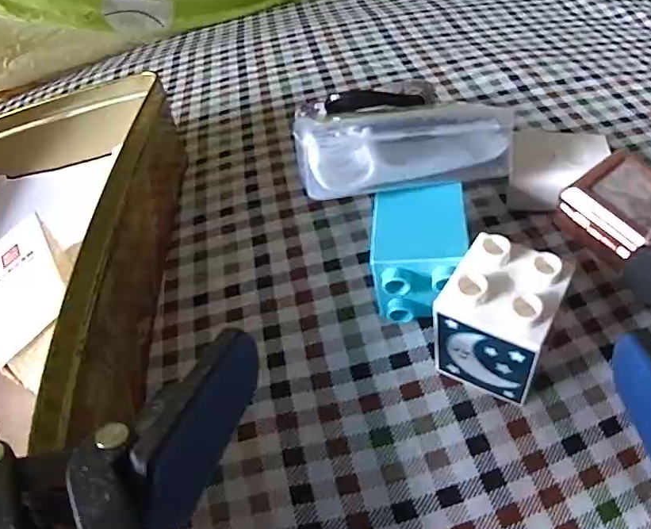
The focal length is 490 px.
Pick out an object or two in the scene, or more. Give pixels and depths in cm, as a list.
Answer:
- white moon brick (499, 319): 11.8 cm
- gold tin tray (123, 184): 17.7 cm
- blue brick (416, 243): 15.1 cm

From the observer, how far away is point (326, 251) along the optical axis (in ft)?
0.645

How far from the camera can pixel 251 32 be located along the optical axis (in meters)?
0.372

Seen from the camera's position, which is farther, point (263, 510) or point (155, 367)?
point (155, 367)

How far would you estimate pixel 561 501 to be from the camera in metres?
0.115

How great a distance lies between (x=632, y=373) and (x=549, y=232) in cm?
10.1

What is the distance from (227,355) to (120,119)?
7.85 inches

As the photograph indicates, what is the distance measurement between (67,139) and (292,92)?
14.5cm

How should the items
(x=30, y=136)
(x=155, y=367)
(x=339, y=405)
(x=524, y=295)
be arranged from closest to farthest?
(x=524, y=295), (x=339, y=405), (x=155, y=367), (x=30, y=136)

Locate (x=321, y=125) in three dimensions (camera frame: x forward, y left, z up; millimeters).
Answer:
(155, 2, 45)

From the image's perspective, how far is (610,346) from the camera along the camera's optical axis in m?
0.142

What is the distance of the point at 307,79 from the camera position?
0.988 feet

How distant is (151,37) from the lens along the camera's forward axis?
39.4 centimetres

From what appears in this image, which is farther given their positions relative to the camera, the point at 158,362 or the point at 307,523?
the point at 158,362

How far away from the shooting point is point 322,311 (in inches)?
6.98

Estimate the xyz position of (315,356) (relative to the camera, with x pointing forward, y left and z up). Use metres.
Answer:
(0.165, 0.004, -0.031)

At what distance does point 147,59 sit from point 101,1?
71mm

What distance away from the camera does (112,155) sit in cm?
26.8
